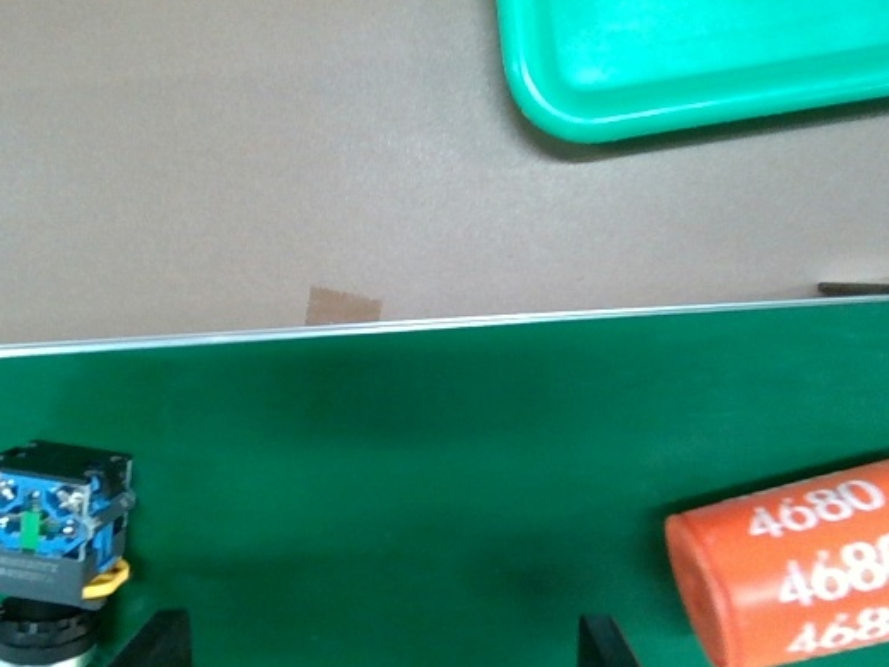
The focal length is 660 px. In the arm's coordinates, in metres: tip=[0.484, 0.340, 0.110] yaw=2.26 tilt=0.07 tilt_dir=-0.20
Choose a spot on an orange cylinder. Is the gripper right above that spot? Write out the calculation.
Orange cylinder: at (845, 560)
Going straight down, the gripper lands at: (404, 559)
Offset right in the image ≈ 0.117 m
Offset up in the image ≈ 0.013 m
Image right, in the arm's axes = (cos(yaw), sin(yaw)) = (cos(2.26), sin(2.26)) = (-0.636, 0.772)
Image up, in the arm's axes = (-sin(yaw), cos(yaw)) = (-0.772, -0.636)
Move = offset right × image right + offset up × image up = 0.117 × (-0.636, 0.772) + 0.013 × (-0.772, -0.636) = (-0.084, 0.082) m
Goal = tip + move = (0.484, 0.340) + (-0.084, 0.082) = (0.400, 0.422) m
Distance to move = √((-0.084)² + 0.082²) = 0.117 m
Lined up (within 0.02 m)? 0.117 ≥ 0.02, so no
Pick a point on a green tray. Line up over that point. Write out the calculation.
Green tray: at (618, 59)
Going straight down, the gripper lands at: (404, 559)
Offset right in the image ≈ 0.076 m
Offset up in the image ≈ 0.166 m
Image right, in the arm's axes = (cos(yaw), sin(yaw)) = (cos(2.26), sin(2.26)) = (-0.636, 0.772)
Image up, in the arm's axes = (-sin(yaw), cos(yaw)) = (-0.772, -0.636)
Move = offset right × image right + offset up × image up = 0.076 × (-0.636, 0.772) + 0.166 × (-0.772, -0.636) = (-0.176, -0.047) m
Goal = tip + move = (0.484, 0.340) + (-0.176, -0.047) = (0.308, 0.293) m
Distance to move = √((-0.176)² + (-0.047)²) = 0.182 m
Lined up before the move (within 0.02 m)? 0.182 ≥ 0.02, so no
